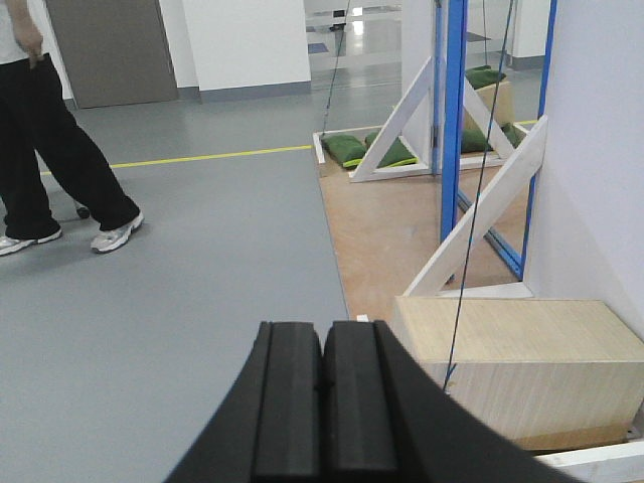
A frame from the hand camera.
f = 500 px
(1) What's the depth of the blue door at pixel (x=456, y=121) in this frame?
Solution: roughly 143.3 centimeters
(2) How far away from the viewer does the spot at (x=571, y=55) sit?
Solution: roughly 121.6 centimeters
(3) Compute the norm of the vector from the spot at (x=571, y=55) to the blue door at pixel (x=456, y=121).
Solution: roughly 32.7 centimeters
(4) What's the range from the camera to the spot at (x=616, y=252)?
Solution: roughly 110.9 centimeters
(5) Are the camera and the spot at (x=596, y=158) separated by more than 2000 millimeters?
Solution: no
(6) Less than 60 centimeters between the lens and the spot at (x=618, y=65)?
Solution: no
